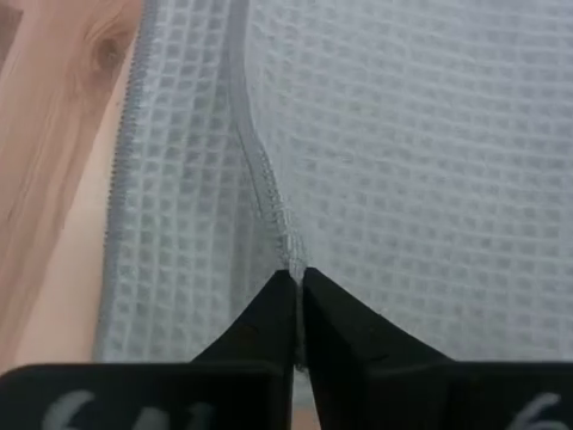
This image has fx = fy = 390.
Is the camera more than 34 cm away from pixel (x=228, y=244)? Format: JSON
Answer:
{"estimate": false}
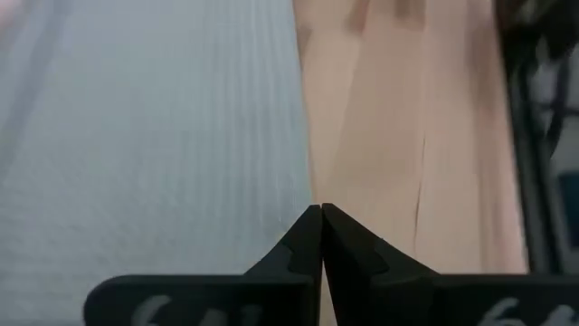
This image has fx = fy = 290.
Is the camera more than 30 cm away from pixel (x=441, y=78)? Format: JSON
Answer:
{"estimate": false}
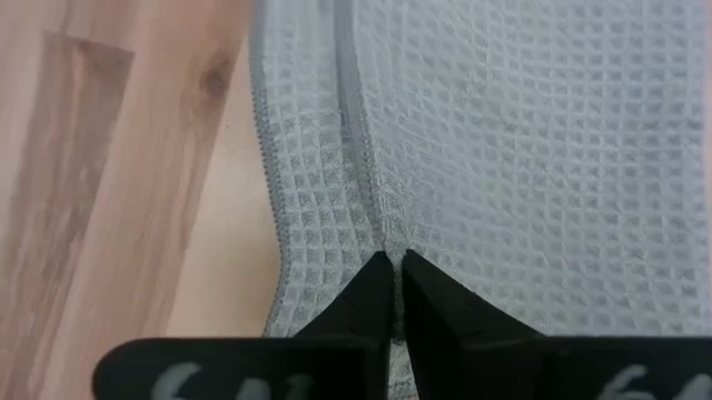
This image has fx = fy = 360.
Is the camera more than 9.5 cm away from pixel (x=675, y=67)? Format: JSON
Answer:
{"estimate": true}
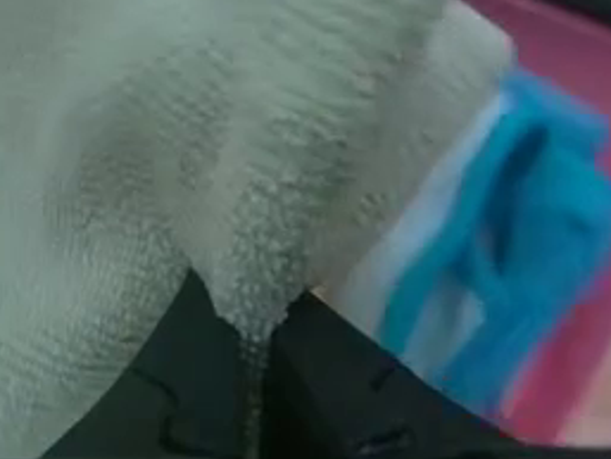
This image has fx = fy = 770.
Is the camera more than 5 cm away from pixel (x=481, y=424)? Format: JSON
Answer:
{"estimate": true}
